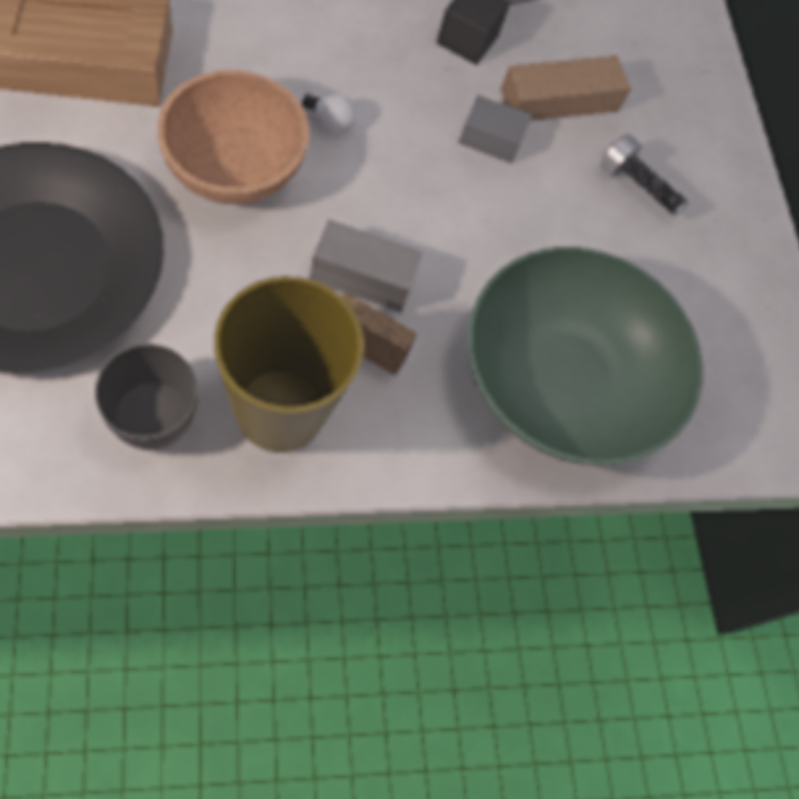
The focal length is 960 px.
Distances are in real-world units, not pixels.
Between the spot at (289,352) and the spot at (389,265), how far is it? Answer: 0.09 metres
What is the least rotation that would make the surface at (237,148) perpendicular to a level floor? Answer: 88 deg
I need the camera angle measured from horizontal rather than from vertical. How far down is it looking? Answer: 66 deg
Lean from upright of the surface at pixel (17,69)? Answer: 1 deg
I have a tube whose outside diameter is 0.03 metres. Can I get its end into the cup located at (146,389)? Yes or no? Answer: yes
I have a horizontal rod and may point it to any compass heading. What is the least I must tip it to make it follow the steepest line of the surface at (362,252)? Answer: 0 deg
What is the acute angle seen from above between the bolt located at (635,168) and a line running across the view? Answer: 47 deg
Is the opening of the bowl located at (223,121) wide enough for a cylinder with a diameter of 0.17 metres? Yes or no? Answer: no
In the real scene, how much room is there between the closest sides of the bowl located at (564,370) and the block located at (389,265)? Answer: 0.04 metres
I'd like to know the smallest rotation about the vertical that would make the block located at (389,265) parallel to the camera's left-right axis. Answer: 18 deg
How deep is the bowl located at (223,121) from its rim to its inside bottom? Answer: 0.04 metres
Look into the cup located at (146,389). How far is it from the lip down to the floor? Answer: 0.04 metres
